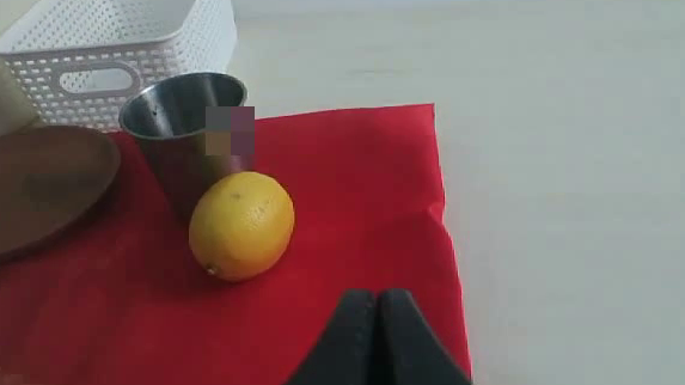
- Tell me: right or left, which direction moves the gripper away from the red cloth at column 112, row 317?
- Right
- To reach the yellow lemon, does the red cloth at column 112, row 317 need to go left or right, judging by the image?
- Right
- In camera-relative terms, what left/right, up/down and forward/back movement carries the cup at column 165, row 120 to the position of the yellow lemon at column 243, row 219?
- Right by 0.068 m; down by 0.060 m; back by 0.076 m
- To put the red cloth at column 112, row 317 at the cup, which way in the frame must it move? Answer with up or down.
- Up
